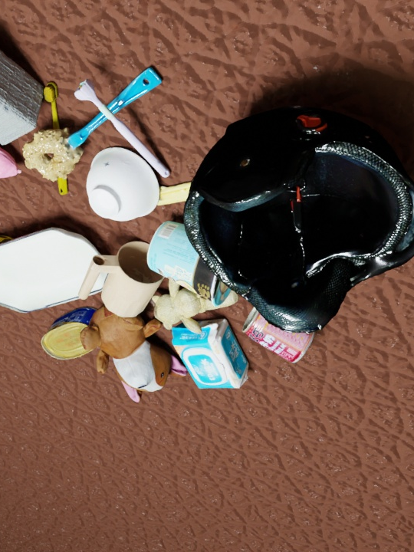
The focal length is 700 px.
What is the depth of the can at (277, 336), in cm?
108.7
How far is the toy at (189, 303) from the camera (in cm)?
112.9
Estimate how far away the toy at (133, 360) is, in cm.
123.9
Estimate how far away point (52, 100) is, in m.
1.05
